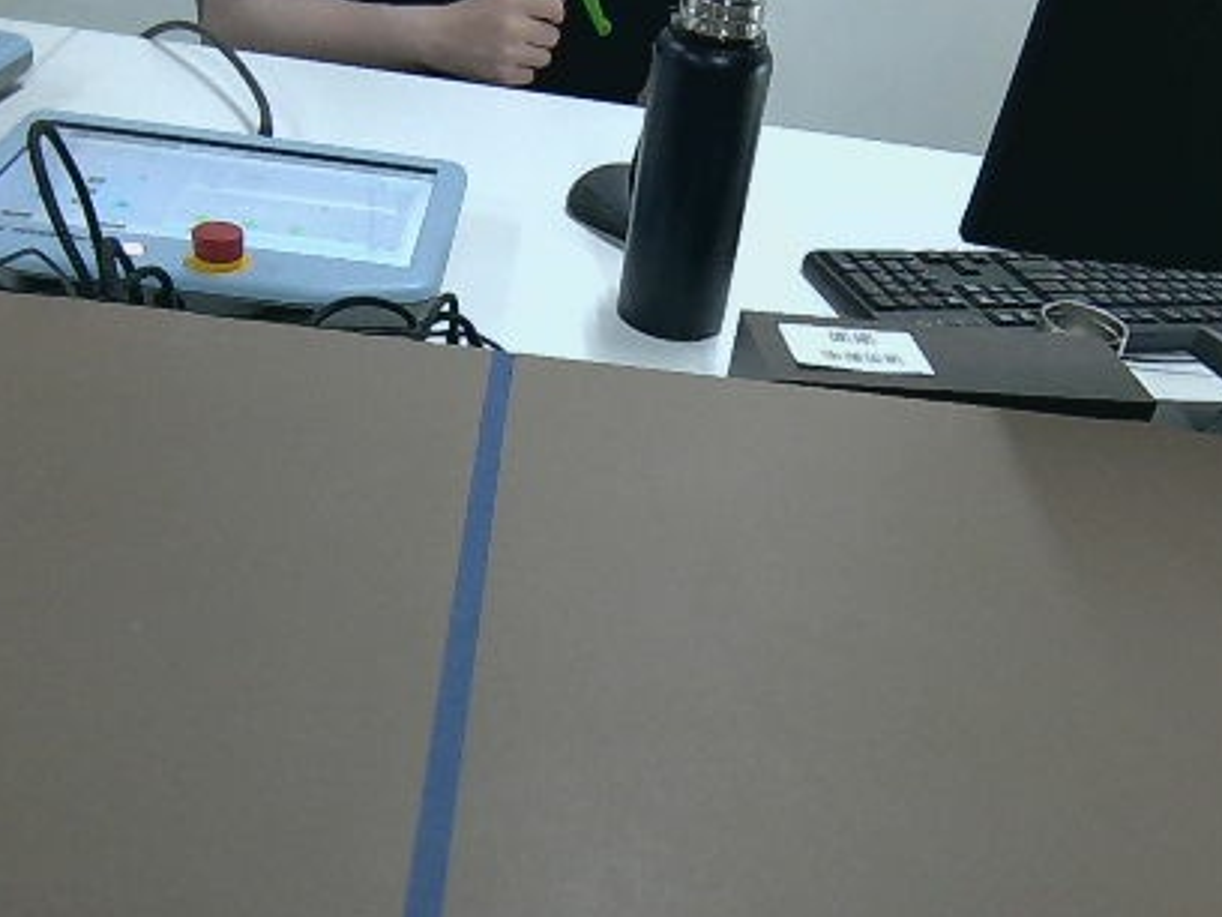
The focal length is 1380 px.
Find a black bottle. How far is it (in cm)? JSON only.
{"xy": [711, 49], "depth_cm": 78.8}
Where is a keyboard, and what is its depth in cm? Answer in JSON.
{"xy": [923, 289], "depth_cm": 96.1}
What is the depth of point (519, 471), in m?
0.546
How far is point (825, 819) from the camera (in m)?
0.417
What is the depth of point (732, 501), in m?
0.553
